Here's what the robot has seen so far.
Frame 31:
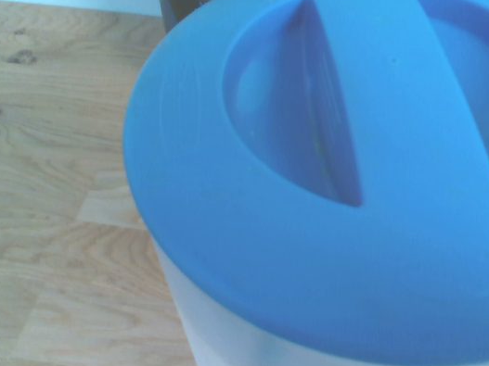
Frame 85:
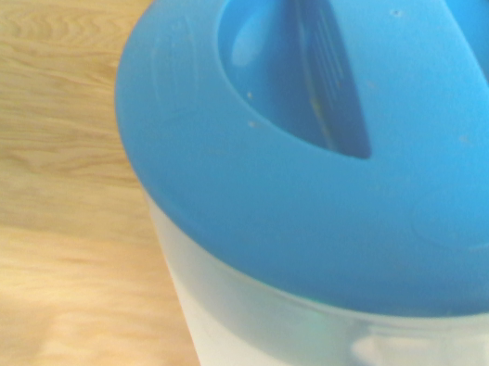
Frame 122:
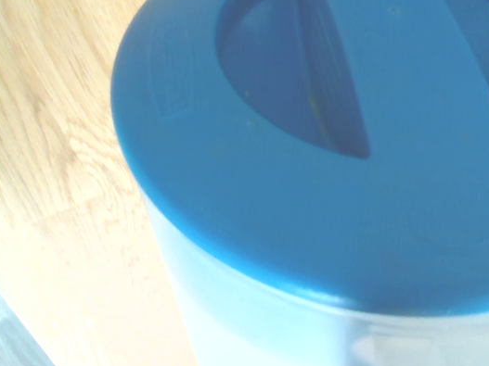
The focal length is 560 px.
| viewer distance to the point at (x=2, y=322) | 1.36 m |
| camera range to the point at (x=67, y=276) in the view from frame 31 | 0.38 m |
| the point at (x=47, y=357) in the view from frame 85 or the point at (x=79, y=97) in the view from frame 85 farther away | the point at (x=79, y=97) in the view from frame 85 |
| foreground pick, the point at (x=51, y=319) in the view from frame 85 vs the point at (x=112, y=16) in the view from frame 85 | the point at (x=51, y=319) in the view from frame 85 |
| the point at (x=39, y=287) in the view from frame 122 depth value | 0.41 m |
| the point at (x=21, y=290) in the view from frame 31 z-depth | 0.37 m |
